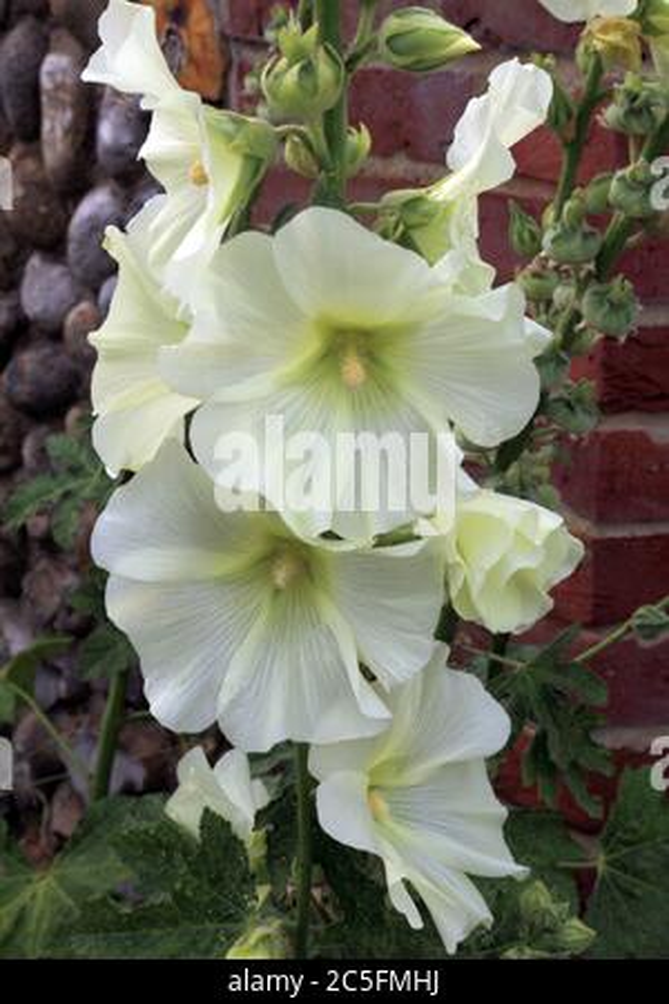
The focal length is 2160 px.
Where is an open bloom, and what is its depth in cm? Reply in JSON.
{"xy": [346, 355], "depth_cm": 57.1}
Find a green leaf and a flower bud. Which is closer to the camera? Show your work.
Green leaf: pixel (170, 895), depth ≈ 66.0 cm
Flower bud: pixel (422, 41), depth ≈ 58.1 cm
Comparison: 58.1 < 66.0
Closer: flower bud
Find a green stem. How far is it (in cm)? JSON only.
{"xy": [304, 853], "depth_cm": 62.7}
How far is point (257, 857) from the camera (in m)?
0.665
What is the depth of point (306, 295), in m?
0.549
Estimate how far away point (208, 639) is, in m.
0.590
